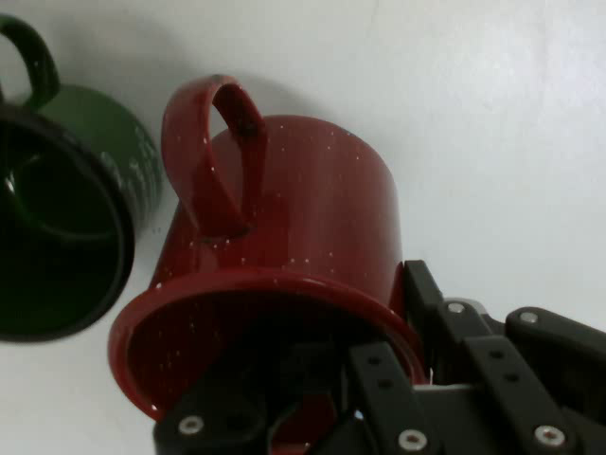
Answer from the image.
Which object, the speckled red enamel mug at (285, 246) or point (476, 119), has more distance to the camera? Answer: Point (476, 119)
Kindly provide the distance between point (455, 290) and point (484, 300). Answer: Around 17 mm
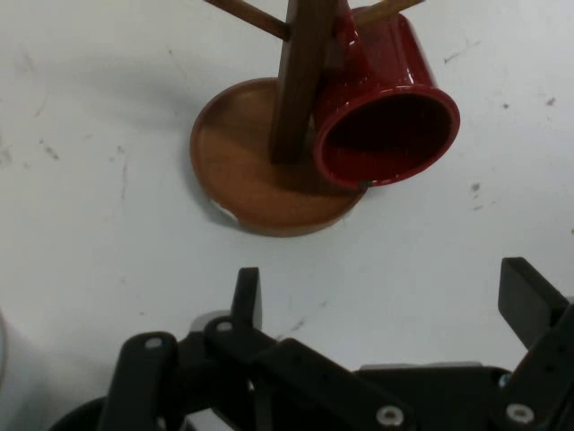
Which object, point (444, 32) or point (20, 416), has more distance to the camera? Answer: Point (444, 32)
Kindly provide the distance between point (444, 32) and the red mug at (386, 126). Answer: Around 189 mm
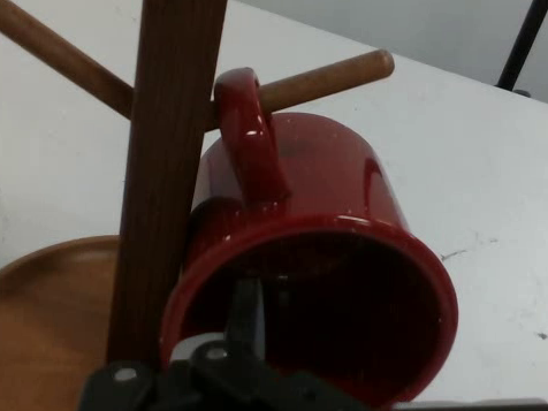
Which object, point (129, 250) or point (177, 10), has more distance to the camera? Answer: Point (129, 250)
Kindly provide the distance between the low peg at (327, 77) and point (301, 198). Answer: Around 40 mm
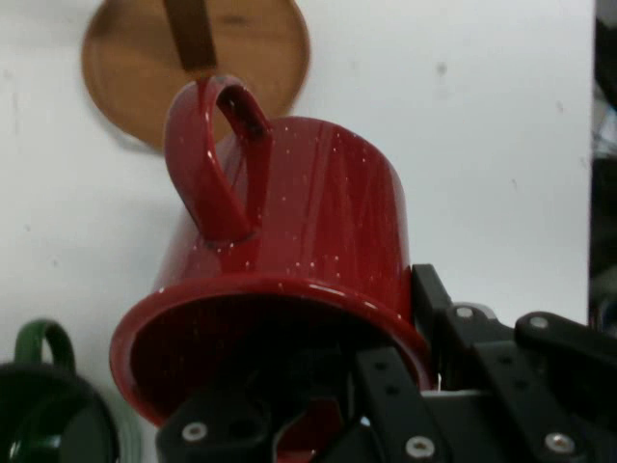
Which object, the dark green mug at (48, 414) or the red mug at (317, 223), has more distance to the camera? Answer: The dark green mug
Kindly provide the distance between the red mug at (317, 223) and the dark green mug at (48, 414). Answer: Around 246 mm
